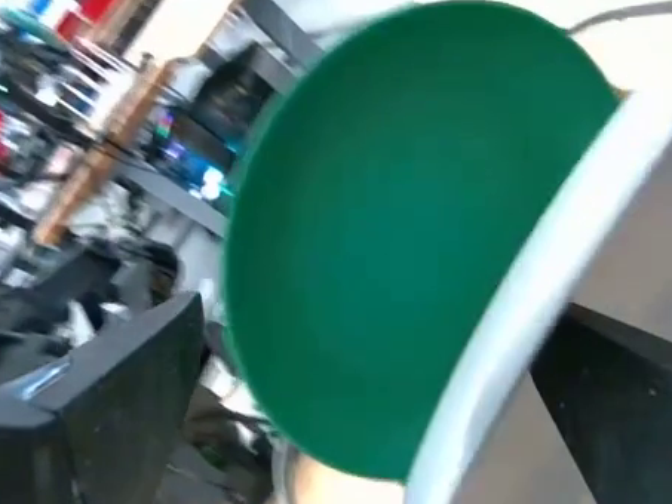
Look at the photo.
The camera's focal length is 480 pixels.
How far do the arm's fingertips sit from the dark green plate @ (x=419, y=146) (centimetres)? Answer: Approximately 13.2 cm
